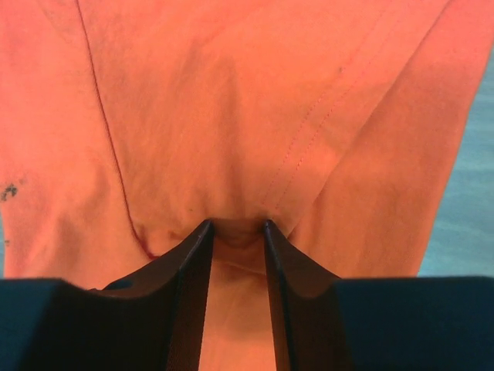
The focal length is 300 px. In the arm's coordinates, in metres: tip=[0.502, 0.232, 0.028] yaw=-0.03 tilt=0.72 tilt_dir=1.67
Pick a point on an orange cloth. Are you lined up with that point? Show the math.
Orange cloth: at (155, 117)
Going straight down, the gripper lands at: (236, 226)
Offset right in the picture ≈ -0.041 m
Offset up in the picture ≈ 0.054 m
Picture right, in the arm's axes = (cos(yaw), sin(yaw)) = (cos(-0.03), sin(-0.03)) = (1.000, -0.030)
Picture up, in the arm's axes = (-sin(yaw), cos(yaw)) = (0.030, 1.000)
Move = offset right × picture right + offset up × picture up = -0.041 × (1.000, -0.030) + 0.054 × (0.030, 1.000) = (-0.039, 0.055) m
Target = tip + move = (0.502, 0.232) + (-0.039, 0.055) = (0.463, 0.287) m
Length of the move = √((-0.039)² + 0.055²) = 0.067 m
Lined up (within 0.02 m)? 0.067 ≥ 0.02, so no
